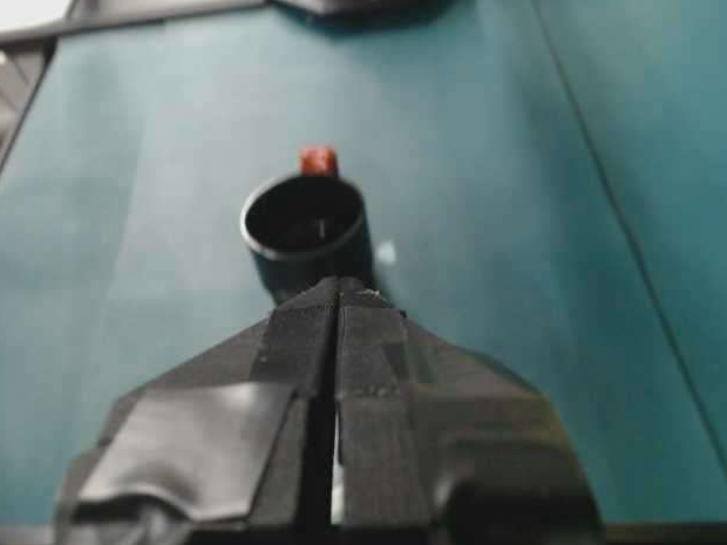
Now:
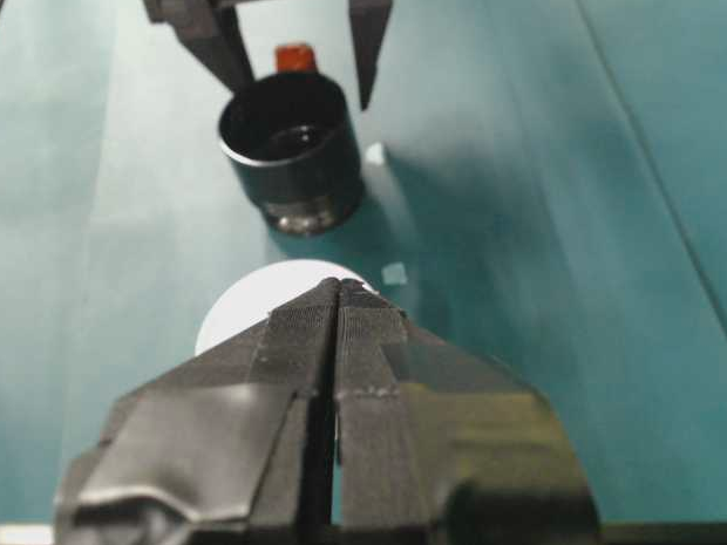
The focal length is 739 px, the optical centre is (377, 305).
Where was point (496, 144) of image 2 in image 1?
[499, 250]
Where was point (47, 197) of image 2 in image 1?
[67, 270]
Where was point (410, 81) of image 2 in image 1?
[421, 186]
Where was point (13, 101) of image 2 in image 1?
[42, 179]
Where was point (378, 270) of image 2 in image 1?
hidden
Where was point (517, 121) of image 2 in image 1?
[520, 229]
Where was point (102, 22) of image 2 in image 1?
[133, 113]
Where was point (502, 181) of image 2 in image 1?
[504, 284]
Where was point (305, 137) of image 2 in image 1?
[322, 234]
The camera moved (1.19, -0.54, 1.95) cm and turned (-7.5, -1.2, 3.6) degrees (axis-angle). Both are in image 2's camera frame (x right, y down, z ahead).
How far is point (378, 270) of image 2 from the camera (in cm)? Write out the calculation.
Same point in image 1: hidden, so can't triangulate
Estimated depth ≈ 40.6 cm
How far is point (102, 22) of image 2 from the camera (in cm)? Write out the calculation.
Same point in image 1: (133, 113)
Lens distortion: small
Without the rotation = (133, 113) rotated by (7.5, 1.2, -3.6) degrees = (125, 23)
Disparity in x = 125 − 102 = 23 px
Pixels from centre = 125 − 377 = -252 px
Depth = (focal length × move right − pixels from centre × move ahead) / disparity = (739 × 1.19 − (-252) × 1.95) / 23 = (879.41 − (-491.4)) / 23 = 1370.81 / 23 = 59.6 cm
